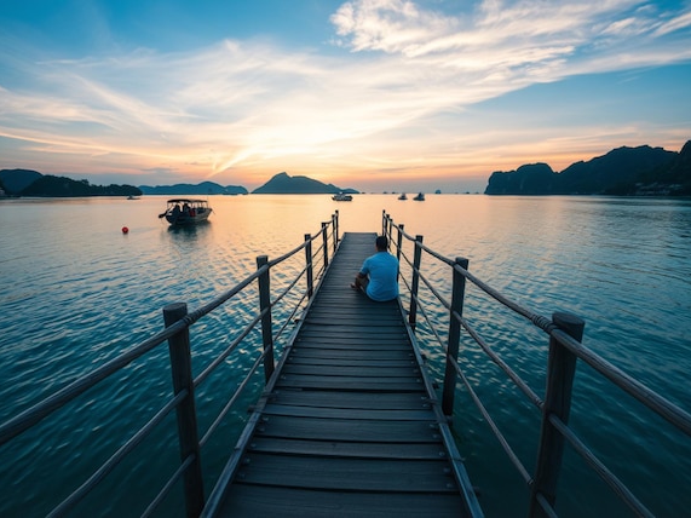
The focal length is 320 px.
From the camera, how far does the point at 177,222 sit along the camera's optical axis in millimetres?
40426

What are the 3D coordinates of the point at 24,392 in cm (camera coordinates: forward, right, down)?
(706, -723, 301)

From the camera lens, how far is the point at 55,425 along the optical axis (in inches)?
242

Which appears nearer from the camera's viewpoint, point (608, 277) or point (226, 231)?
point (608, 277)

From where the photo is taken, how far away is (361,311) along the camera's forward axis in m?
7.84

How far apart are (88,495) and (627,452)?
880cm

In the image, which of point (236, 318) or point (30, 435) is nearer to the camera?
point (30, 435)

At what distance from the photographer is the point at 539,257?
21.8m

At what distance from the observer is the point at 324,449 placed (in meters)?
3.54

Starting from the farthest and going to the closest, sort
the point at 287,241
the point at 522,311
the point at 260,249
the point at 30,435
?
the point at 287,241, the point at 260,249, the point at 30,435, the point at 522,311

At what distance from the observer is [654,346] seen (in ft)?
31.2

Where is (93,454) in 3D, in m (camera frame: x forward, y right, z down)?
(5.51, -4.40, 3.41)

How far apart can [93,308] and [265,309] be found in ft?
36.3

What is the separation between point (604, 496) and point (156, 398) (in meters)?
8.15

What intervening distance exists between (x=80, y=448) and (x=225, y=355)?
493cm

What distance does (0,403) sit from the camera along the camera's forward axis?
6.72 meters

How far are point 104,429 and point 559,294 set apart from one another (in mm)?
16042

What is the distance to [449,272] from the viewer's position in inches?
701

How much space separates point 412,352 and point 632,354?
24.4 feet

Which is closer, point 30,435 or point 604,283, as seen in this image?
point 30,435

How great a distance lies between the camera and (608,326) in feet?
35.8

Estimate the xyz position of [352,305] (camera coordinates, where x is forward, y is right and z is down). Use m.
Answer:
(8.24, 0.17, 1.19)

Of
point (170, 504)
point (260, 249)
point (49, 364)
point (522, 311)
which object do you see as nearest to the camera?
point (522, 311)
